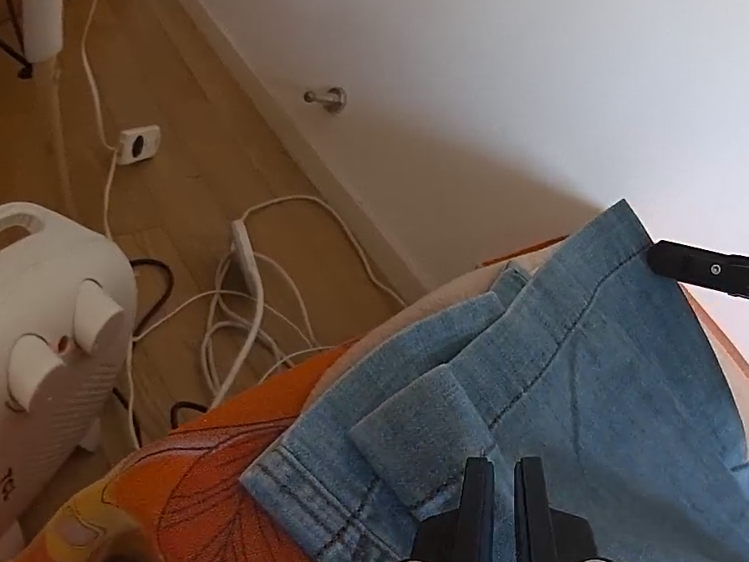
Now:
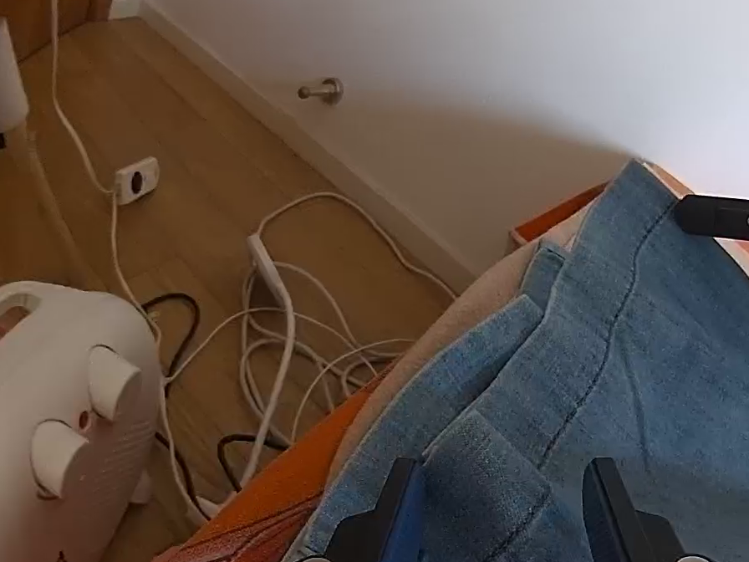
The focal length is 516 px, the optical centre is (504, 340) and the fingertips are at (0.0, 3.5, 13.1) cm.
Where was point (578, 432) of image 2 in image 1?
[520, 414]
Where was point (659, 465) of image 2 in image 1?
[589, 458]
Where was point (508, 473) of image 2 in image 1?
[464, 432]
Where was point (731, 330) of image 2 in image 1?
[675, 369]
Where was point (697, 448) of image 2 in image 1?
[626, 452]
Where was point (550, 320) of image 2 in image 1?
[510, 316]
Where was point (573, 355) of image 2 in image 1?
[525, 348]
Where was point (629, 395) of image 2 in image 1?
[568, 393]
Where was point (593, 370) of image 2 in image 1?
[540, 364]
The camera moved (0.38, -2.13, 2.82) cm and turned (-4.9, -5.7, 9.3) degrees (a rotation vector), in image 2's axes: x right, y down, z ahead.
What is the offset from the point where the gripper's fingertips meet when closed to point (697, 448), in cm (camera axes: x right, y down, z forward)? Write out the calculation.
In image 1: (626, 452)
Lens distortion: too large to triangulate
Depth by eye ~ 17.7 cm
Right of the camera ~ 7.1 cm
Down from the camera ~ 4.0 cm
Offset = (right, down, depth) - fingertips = (7.1, 4.0, 17.7) - (0.0, 3.5, 13.1) = (7.1, 0.5, 4.6) cm
Between the fingers? no
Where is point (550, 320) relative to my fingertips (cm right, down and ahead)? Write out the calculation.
In image 1: (510, 316)
Lens distortion: small
Without the rotation = (510, 316) rotated by (4.9, 5.7, -9.3) degrees = (554, 267)
Disparity in y = 267 - 320 = -53 px
Pixels from centre = 267 - 340 = -73 px
Depth = (focal length * move down - pixels from centre * move ahead) / disparity = (516 * (-2.13) - (-73) * 2.82) / (-53) = (-1099.08 - (-205.86)) / (-53) = -893.22 / (-53) = 16.9 cm
Right of the camera = (x - centre x) * depth / focal length = (550 - 504) * 16.9 / 516 = 1.5 cm
Down from the camera = (y - centre y) * depth / focal length = (320 - 340) * 16.9 / 516 = -0.7 cm
Offset = (right, down, depth) - fingertips = (1.5, -0.7, 16.9) - (0.0, 3.5, 13.1) = (1.5, -4.2, 3.8) cm
Between the fingers? no
